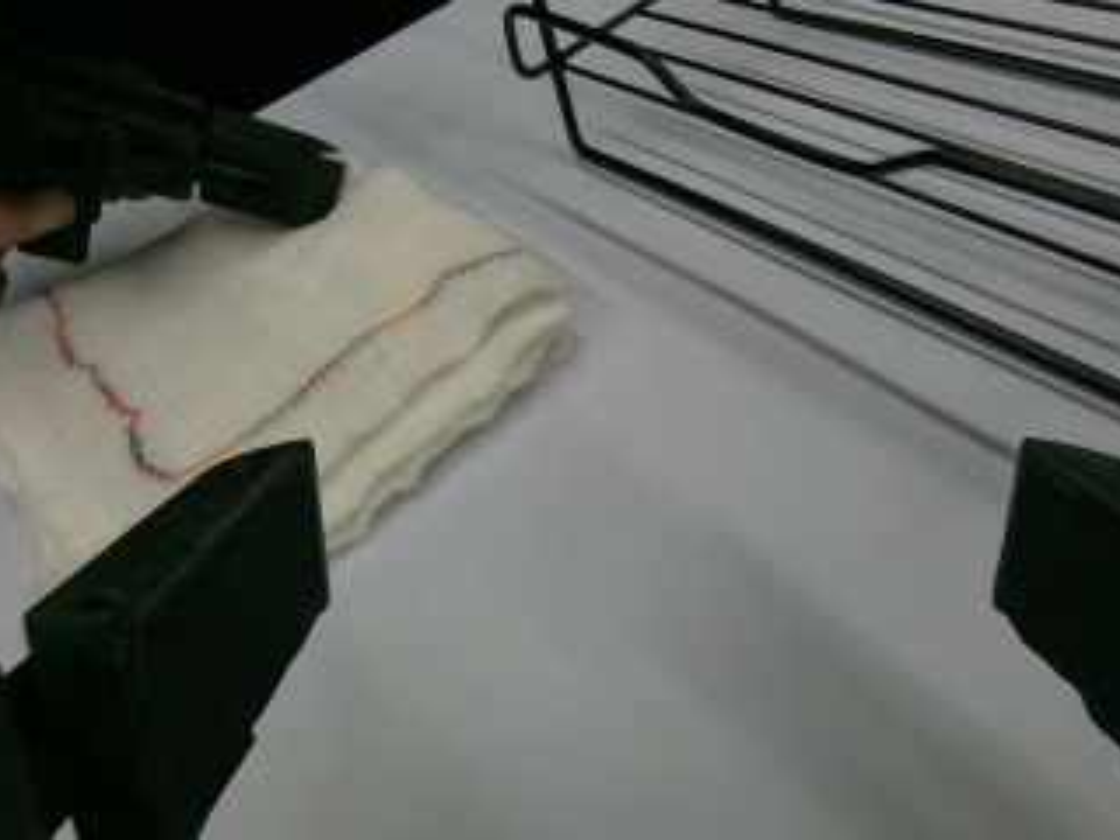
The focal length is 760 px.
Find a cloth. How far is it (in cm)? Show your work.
Position in the image: (351, 334)
Opposite edges: (16, 502), (531, 256)
Apparent size = sqrt((531 - 16)^2 + (502 - 256)^2) = 571 px
True size: about 15.0 cm
Distance from the camera = focal length * true size / apparent size = 760 * 15.0 / 571 = 20.0 cm
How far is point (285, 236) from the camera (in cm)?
23.9
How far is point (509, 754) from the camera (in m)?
0.144
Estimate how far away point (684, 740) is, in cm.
14.0
